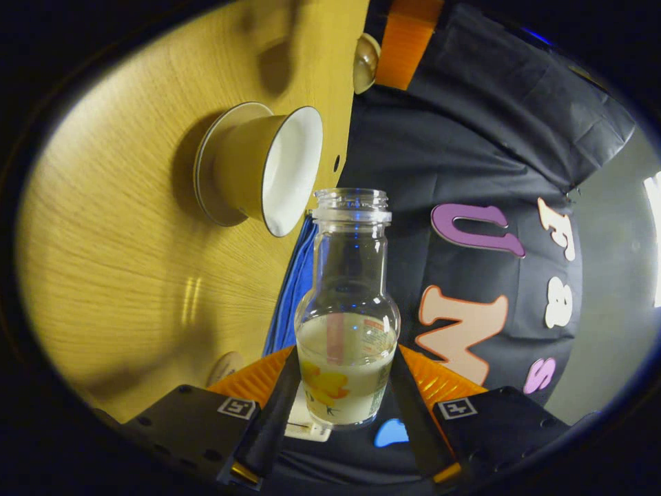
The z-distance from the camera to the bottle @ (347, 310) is 3.6 in.
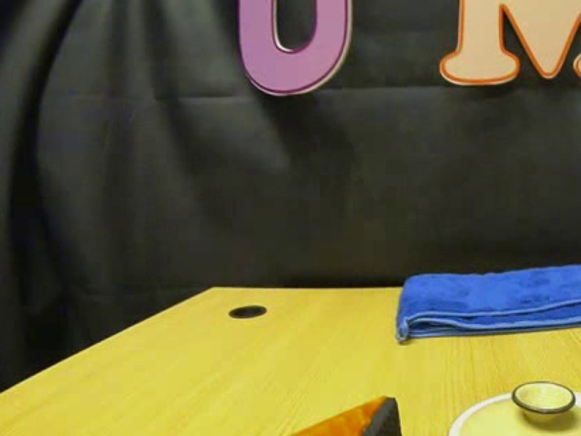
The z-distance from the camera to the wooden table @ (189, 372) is 15.9 in.
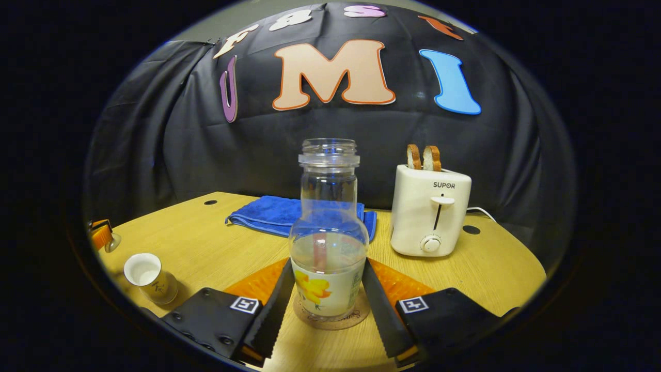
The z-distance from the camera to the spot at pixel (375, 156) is 16.0 in.
